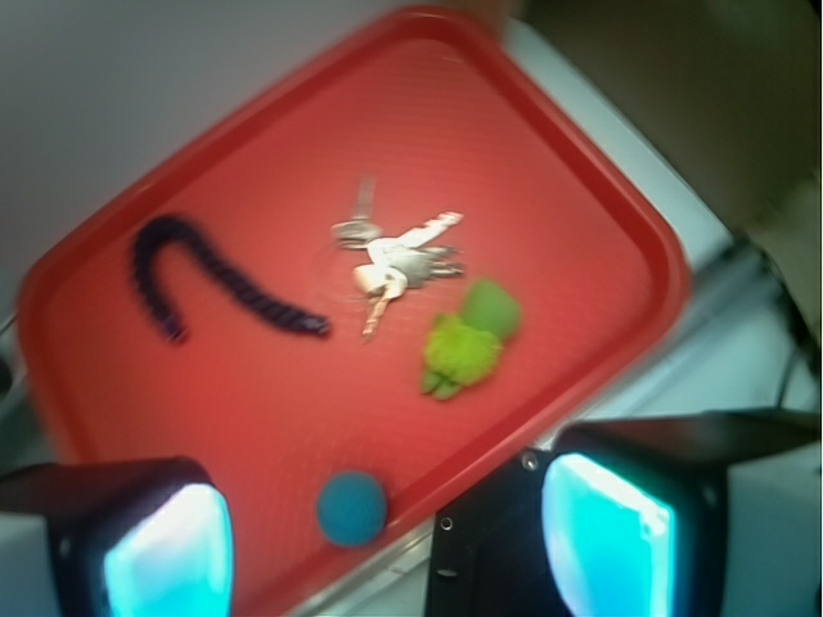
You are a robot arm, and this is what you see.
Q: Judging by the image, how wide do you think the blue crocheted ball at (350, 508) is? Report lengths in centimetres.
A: About 4.0 cm.
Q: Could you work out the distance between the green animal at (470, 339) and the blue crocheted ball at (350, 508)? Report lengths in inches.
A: I get 4.6 in.
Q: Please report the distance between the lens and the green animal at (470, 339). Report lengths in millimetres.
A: 253 mm, roughly.
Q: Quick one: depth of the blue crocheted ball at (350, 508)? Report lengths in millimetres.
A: About 235 mm from the camera.
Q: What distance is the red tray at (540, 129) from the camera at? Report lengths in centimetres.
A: Depth: 28.6 cm.
